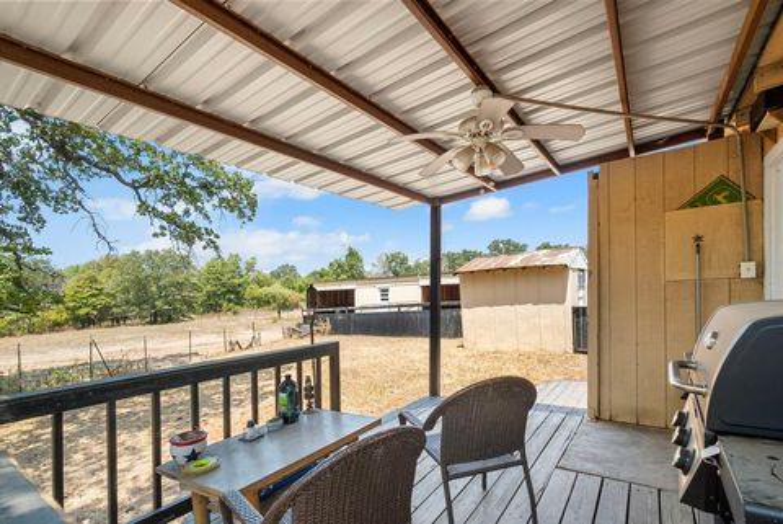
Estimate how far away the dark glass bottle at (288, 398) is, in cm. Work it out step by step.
Endpoints: (287, 373), (289, 423)
True span ≈ 26.7 cm
Apparent span = √((289 - 287)² + (423 - 373)²) = 50 px
Focal length ≈ 400 px
Distance = focal length × true span / apparent span = 400 × 26.7 / 50 = 213.6 cm
